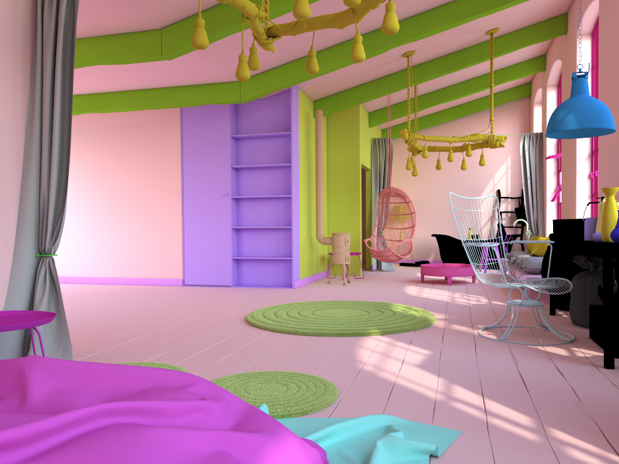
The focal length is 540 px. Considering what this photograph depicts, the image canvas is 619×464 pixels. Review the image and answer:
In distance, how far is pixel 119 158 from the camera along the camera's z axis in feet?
28.8

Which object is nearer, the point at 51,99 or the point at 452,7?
the point at 51,99

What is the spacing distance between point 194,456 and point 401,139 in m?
12.1

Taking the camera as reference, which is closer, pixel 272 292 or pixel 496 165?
pixel 272 292

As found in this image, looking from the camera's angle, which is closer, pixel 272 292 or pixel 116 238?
pixel 272 292

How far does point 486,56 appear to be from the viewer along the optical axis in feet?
27.5

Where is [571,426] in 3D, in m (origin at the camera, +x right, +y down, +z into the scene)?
(1.22, 0.88, 2.50)

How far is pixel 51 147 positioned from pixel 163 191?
16.0 feet

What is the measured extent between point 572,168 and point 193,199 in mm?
5664

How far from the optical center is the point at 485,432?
244 centimetres

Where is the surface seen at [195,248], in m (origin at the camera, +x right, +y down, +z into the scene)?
(-1.79, 0.16, 8.42)

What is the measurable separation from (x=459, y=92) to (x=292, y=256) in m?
5.06

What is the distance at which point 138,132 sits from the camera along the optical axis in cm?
867

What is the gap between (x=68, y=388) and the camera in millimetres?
1794

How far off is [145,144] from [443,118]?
7.05 m

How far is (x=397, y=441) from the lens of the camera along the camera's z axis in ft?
7.10

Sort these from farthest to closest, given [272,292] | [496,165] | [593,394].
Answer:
1. [496,165]
2. [272,292]
3. [593,394]

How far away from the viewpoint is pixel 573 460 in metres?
2.14

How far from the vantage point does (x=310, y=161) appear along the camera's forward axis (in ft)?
29.3

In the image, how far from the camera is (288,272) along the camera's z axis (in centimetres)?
830

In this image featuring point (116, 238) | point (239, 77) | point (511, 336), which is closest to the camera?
point (239, 77)

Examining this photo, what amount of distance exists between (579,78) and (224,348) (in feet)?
11.8

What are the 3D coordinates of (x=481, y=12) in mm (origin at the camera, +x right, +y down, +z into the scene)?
(2079, -2731, 6479)
